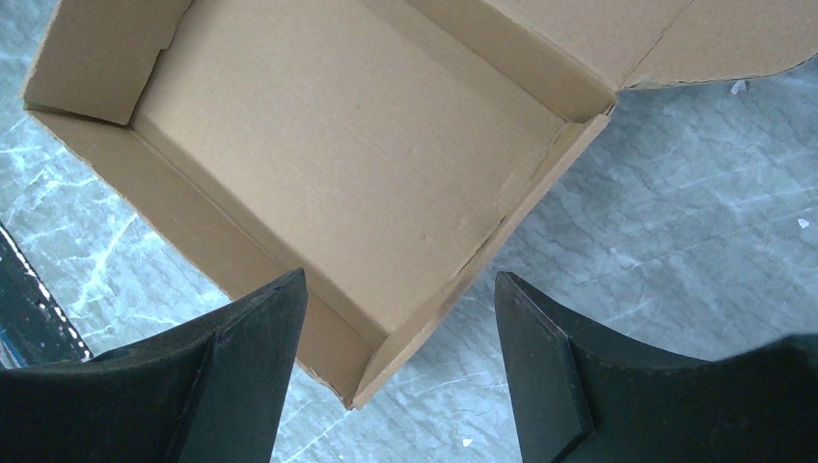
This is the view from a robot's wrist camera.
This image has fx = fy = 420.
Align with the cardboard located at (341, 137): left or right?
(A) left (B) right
(A)
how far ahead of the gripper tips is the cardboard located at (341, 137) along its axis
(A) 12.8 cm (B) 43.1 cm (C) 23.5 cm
(A)
